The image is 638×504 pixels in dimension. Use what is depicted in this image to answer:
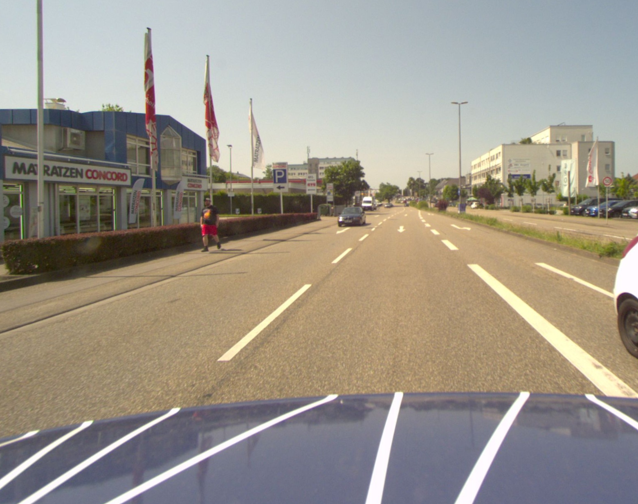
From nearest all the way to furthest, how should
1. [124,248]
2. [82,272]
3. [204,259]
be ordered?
1. [82,272]
2. [124,248]
3. [204,259]

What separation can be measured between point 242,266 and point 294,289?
3.88 meters

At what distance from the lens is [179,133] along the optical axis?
2723 cm

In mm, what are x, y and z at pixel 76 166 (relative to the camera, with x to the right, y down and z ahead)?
(-10457, -3970, 19116)

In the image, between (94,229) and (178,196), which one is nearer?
(94,229)

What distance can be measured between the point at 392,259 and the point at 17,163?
49.1 ft

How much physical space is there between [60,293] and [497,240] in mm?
13343

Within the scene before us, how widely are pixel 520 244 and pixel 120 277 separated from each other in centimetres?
1213

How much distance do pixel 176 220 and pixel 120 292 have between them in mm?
20765

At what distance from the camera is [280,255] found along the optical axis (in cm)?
1310

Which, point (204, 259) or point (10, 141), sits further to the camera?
point (10, 141)

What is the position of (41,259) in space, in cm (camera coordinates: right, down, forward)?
(-562, 7, 939)

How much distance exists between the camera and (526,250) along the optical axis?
11029 mm

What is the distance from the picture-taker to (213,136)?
17134 mm

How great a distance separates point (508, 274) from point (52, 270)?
32.9 ft

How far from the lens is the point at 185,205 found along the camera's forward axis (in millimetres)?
30540

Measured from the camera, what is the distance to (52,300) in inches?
326

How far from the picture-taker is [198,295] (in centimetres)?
798

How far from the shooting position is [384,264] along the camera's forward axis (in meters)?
9.93

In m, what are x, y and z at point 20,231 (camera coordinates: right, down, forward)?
(-12.64, -1.09, 19.63)

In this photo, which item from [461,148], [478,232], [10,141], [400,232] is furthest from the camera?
[461,148]

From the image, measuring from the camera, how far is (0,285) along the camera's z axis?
30.0ft

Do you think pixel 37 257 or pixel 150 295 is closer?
pixel 150 295
